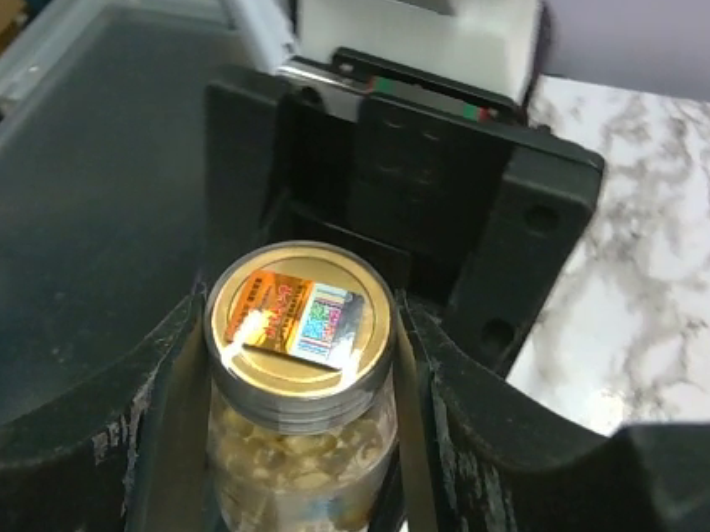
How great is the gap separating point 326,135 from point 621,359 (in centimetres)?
42.4

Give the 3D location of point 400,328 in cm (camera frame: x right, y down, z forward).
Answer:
(0.9, 1.2, 13.5)

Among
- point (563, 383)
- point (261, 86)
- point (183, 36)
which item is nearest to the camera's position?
point (261, 86)

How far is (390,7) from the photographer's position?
0.151 m

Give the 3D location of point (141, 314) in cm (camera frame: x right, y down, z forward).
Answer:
(-19.4, 4.4, 59.5)

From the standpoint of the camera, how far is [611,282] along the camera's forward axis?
1.835ft

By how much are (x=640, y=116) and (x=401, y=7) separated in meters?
0.574

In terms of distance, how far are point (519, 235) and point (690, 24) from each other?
0.582 meters

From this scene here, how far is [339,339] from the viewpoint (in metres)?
0.118

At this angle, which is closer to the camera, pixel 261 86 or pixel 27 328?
pixel 261 86

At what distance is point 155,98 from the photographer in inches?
29.50

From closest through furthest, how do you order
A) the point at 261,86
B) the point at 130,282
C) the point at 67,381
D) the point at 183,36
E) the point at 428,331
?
the point at 428,331 < the point at 261,86 < the point at 67,381 < the point at 130,282 < the point at 183,36

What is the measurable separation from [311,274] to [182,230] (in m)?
0.527

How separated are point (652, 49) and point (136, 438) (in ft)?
2.292

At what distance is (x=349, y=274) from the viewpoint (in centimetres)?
14.1

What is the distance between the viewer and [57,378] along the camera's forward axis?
572mm

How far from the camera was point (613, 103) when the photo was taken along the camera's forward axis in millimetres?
663

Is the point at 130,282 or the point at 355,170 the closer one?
the point at 355,170

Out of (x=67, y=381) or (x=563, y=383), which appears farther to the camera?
(x=67, y=381)

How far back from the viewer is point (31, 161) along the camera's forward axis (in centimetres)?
71.9

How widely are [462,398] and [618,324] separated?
19.41 inches

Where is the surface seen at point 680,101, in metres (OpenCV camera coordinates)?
(0.323, -0.164, 0.653)

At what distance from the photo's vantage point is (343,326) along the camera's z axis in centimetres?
13.0
